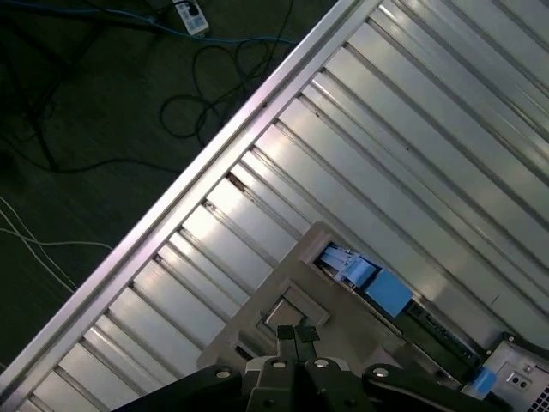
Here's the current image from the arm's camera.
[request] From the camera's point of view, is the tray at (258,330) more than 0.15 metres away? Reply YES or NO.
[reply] YES
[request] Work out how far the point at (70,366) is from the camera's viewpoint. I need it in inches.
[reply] roughly 14.4 inches
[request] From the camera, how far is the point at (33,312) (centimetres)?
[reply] roughly 117.8 centimetres
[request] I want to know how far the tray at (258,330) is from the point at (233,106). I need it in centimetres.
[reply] roughly 101.0 centimetres
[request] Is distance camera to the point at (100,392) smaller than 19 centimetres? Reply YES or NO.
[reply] NO
